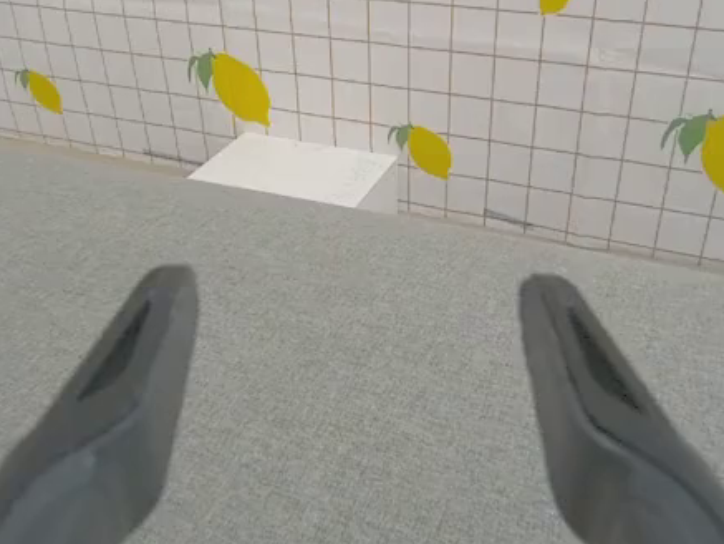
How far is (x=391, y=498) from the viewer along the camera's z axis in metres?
0.279

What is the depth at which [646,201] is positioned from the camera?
2.910ft

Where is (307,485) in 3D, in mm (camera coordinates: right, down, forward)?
(-18, 72, 284)

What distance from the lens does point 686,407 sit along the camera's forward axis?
0.314 m

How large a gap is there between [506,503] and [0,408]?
19.3 centimetres

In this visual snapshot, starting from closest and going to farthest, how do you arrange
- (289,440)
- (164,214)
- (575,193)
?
1. (289,440)
2. (164,214)
3. (575,193)

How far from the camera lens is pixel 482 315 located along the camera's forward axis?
36.2 cm

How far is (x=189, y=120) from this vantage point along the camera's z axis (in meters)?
1.079

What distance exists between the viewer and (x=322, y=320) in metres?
0.360

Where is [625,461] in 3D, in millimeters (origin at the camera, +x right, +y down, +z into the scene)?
(26, 19, 83)

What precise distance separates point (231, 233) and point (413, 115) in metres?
0.551

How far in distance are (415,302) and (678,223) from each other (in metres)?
0.606

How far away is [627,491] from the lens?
3.22 inches

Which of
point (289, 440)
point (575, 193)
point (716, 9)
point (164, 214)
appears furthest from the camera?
point (575, 193)

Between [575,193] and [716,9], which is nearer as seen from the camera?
[716,9]

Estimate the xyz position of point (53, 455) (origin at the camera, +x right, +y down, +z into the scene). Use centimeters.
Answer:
(-3.1, 1.9, 8.4)

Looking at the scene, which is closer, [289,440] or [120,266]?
[289,440]

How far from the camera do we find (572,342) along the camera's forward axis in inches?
3.87

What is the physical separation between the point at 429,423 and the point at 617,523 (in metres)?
0.225

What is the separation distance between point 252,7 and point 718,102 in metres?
0.520

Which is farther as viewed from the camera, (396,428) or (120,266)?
(120,266)

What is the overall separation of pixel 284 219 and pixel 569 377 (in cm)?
35.7

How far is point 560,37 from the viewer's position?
0.829 metres
